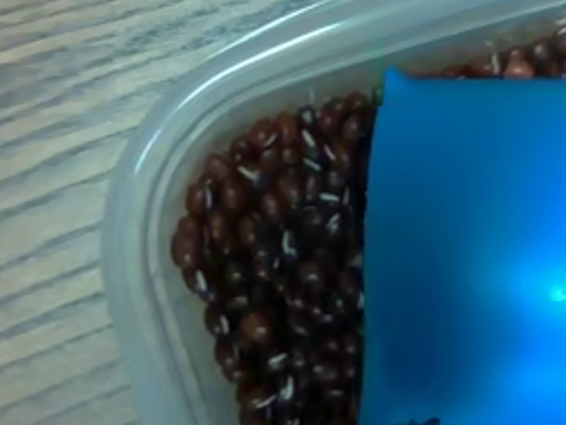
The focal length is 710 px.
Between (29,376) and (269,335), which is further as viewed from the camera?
(29,376)

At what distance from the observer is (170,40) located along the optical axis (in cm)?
19.7

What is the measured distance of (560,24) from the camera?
0.158m

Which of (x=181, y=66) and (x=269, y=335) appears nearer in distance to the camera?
(x=269, y=335)

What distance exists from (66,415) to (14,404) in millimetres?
14

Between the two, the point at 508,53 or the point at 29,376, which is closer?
the point at 508,53

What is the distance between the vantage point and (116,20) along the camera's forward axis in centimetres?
19.7

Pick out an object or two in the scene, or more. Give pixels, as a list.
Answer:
- small bright-blue plastic scoop (515, 295)

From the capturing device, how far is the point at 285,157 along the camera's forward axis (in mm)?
153

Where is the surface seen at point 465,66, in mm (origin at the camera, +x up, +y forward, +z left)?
(34, 160, -43)

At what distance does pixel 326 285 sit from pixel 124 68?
0.287 ft

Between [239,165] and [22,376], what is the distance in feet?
0.311

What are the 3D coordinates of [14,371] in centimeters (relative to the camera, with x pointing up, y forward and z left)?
(-4.3, 20.1, 7.2)

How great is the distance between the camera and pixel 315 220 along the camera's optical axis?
0.500 ft

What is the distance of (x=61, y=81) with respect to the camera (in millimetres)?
197

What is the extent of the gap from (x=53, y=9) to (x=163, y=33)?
0.029m

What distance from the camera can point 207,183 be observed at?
15.3 cm

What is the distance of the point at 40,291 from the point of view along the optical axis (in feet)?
0.657
